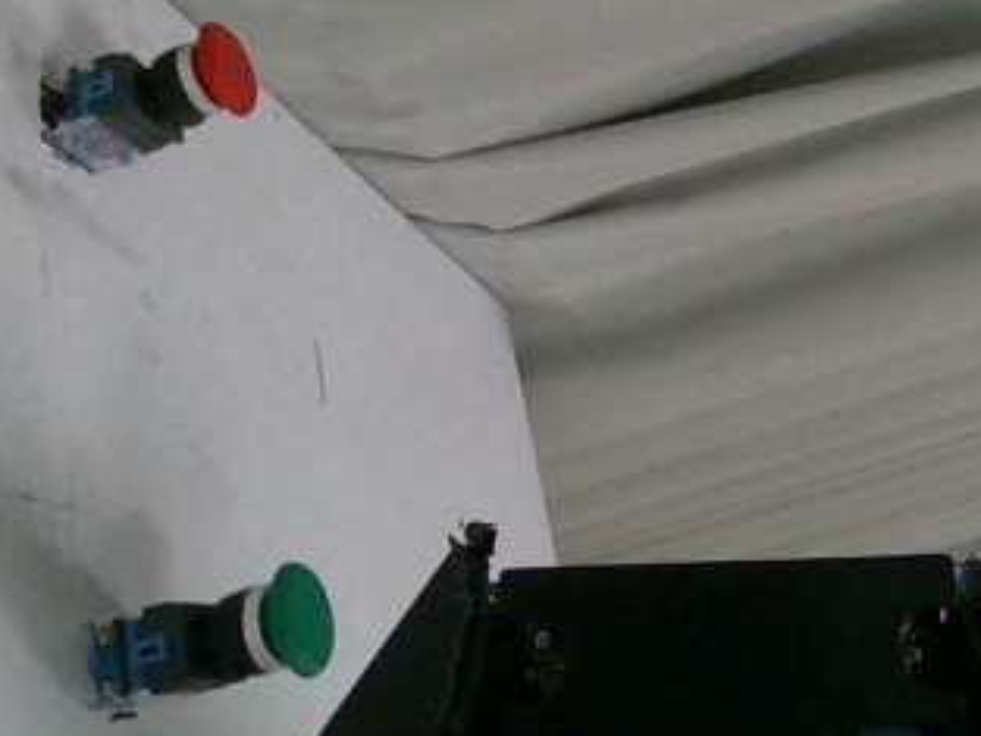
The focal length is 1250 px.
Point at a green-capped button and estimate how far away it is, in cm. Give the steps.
Pixel: (299, 631)
Endpoints: (297, 565), (297, 671)
Size in the image = 671 - 565 = 106 px
True size: about 3.5 cm
Distance from the camera = focal length * true size / size in the image = 1250 * 3.5 / 106 = 41.3 cm
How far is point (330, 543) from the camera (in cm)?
61.3
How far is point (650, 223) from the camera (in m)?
0.88
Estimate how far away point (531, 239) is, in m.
0.89
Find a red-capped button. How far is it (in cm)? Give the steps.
Pixel: (224, 67)
Endpoints: (213, 24), (235, 112)
Size in the image = sqrt((235 - 213)^2 + (112 - 24)^2) = 91 px
True size: about 3.5 cm
Distance from the camera = focal length * true size / size in the image = 1250 * 3.5 / 91 = 48.1 cm
